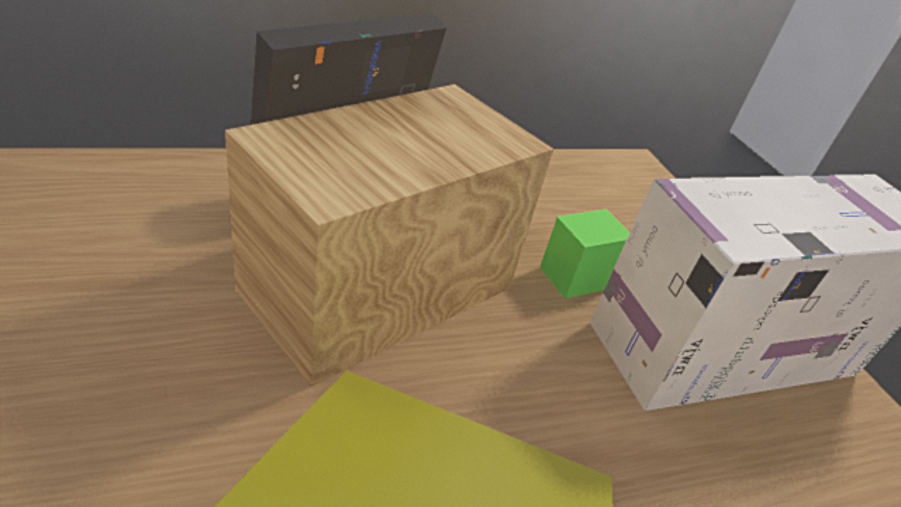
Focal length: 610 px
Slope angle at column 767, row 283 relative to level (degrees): 90
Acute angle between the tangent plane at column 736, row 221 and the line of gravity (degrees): 90
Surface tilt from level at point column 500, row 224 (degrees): 90
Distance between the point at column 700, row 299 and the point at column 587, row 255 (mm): 90
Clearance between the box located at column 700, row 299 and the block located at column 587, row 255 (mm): 22
